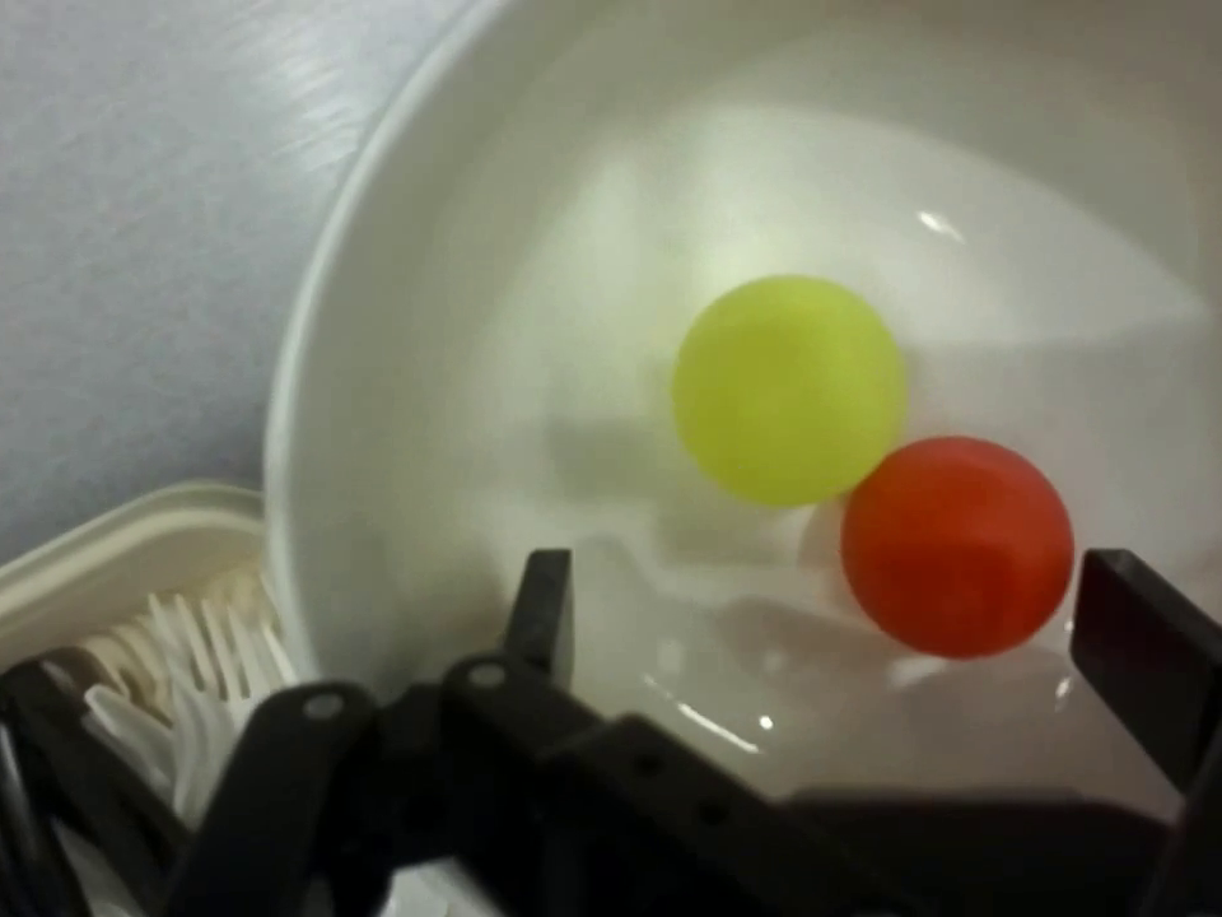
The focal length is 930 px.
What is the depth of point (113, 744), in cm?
20.3
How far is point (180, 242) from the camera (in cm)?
18.5
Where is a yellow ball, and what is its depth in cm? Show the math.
Location: (792, 371)
Endpoints: (671, 390), (905, 390)
Apparent span = 905 − 671 = 234 px
True span ≈ 4.4 cm
Depth = focal length × true span ÷ apparent span = 930 × 4.4 ÷ 234 = 17.5 cm
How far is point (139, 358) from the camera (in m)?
0.193
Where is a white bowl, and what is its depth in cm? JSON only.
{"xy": [1102, 182], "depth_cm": 16.1}
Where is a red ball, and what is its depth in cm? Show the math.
Location: (956, 533)
Endpoints: (877, 467), (1039, 628)
Apparent span = √((1039 − 877)² + (628 − 467)²) = 228 px
True span ≈ 4.0 cm
Depth = focal length × true span ÷ apparent span = 930 × 4.0 ÷ 228 = 16.3 cm
